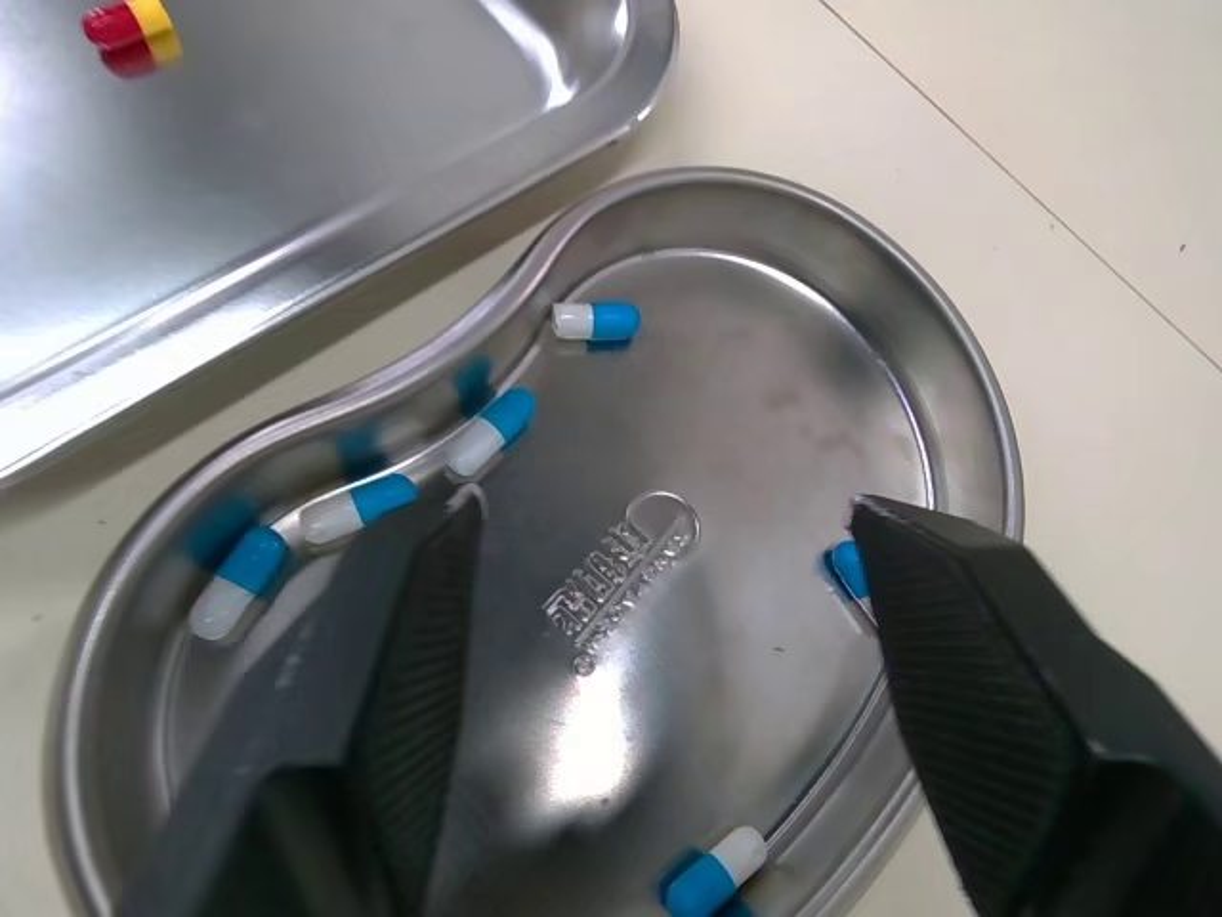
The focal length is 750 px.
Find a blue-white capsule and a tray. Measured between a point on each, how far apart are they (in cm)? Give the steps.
Blue-white capsule: pixel (358, 507), depth ≈ 13.0 cm
Tray: pixel (799, 373), depth ≈ 16.6 cm
Gap in the image plane ≈ 9.1 cm
Depth gap = 16.6 - 13.0 = 3.6 cm
Straight-line distance = √(gap in the image plane² + depth gap²) = √(9.1² + 3.6²) = 9.8 cm
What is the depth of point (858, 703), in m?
0.14
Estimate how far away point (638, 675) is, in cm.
13.7
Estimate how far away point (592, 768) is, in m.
0.13
